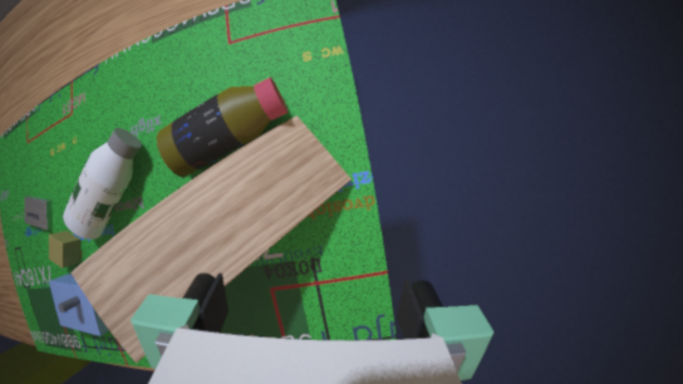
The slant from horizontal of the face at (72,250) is 90 deg.
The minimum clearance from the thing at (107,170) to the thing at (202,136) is 1.3 inches.
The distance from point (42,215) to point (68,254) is 3.1 inches.
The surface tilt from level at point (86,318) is 0 deg.
